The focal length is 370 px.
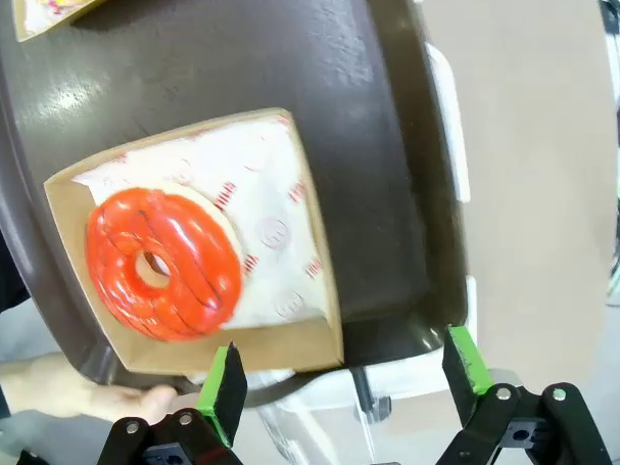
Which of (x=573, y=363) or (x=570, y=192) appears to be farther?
(x=573, y=363)

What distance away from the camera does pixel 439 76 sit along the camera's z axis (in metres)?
0.336

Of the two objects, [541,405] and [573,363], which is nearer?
[541,405]

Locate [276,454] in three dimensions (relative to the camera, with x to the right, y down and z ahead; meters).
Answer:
(-0.065, 0.431, 0.631)

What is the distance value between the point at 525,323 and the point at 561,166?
0.753 ft

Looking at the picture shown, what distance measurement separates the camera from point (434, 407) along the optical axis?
0.532m

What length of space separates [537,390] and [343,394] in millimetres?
349

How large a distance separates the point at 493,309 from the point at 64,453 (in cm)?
359.1

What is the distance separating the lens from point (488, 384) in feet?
0.318

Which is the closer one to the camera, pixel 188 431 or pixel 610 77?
pixel 188 431

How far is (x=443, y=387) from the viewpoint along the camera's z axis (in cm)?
48.2

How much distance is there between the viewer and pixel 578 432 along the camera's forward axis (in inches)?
2.57

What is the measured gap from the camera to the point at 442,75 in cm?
33.5

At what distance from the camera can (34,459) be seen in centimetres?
257.3

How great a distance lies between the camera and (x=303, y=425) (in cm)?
56.6

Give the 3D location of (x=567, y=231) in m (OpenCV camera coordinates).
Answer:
(0.340, -0.002, 0.409)

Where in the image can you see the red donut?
[160,264]

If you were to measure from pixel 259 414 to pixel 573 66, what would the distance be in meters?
0.677
